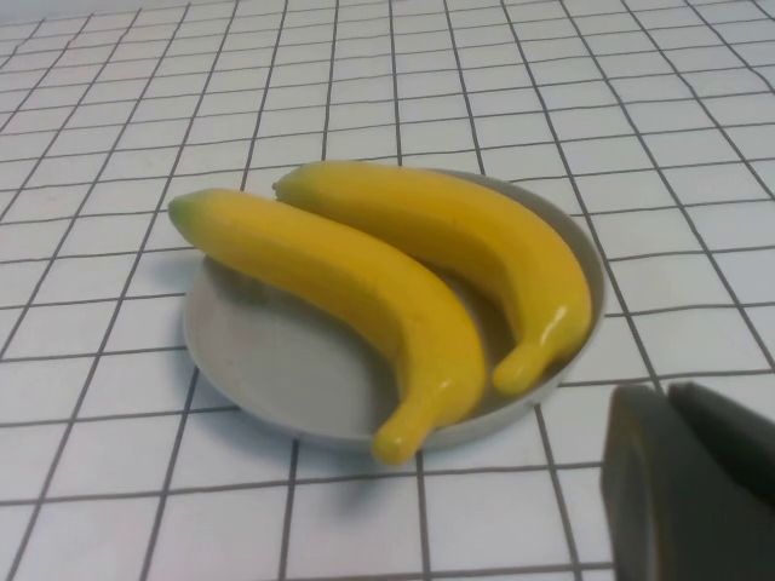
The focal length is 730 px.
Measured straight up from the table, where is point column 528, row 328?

0.030 metres

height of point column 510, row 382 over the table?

0.028 metres

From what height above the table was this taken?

0.230 metres

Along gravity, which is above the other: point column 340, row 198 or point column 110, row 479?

point column 340, row 198

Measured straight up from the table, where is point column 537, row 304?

0.034 metres

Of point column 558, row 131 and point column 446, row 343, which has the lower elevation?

point column 558, row 131

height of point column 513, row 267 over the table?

0.036 metres

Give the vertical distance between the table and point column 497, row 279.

0.028 metres

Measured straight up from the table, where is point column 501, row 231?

0.041 metres

